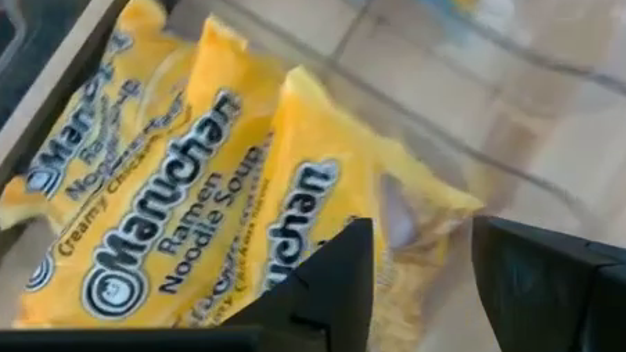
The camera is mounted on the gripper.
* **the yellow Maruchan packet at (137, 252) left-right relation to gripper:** Left.
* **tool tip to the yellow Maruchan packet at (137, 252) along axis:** 0.052 m.
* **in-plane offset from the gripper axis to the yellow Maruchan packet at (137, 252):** 0.104 m to the left; 0.036 m down.
